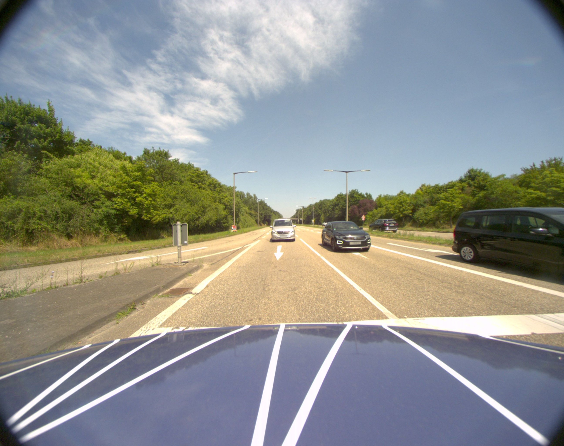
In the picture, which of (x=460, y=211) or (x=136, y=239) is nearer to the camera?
(x=136, y=239)

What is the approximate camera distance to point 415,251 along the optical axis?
10.0m

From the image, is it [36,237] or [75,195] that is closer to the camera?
[36,237]

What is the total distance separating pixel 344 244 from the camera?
9.49 m

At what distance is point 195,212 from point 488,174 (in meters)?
40.9

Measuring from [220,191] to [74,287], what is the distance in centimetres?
3235

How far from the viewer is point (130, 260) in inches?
375

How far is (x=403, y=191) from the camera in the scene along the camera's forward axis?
61.3m

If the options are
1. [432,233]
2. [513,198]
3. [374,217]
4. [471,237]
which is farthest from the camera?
[374,217]

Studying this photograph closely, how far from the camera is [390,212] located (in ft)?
146

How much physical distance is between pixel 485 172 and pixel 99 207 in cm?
5464

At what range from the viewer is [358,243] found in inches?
373

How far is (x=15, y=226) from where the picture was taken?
12236mm

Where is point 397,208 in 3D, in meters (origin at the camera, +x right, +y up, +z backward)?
(25.62, 3.78, -44.23)

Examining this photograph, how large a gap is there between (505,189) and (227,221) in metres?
40.6

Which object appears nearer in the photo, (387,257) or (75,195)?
(387,257)

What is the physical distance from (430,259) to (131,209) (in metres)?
21.2

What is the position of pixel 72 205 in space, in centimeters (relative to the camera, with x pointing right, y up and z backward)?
(-1552, 141, -1458)

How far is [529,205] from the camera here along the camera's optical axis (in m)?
20.7

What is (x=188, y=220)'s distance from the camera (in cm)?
2326

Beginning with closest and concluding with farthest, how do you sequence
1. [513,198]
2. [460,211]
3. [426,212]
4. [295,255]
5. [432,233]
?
[295,255] < [432,233] < [513,198] < [460,211] < [426,212]

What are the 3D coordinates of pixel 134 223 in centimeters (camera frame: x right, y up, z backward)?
(-1370, 19, -1820)

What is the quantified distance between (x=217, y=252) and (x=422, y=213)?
37685 millimetres
